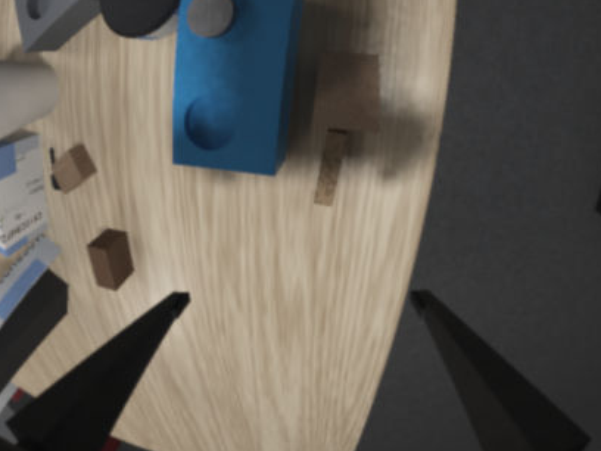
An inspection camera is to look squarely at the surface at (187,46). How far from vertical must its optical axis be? about 0 degrees
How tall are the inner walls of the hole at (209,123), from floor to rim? about 1 cm
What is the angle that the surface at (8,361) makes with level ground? about 90 degrees
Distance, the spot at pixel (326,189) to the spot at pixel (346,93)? about 8 cm
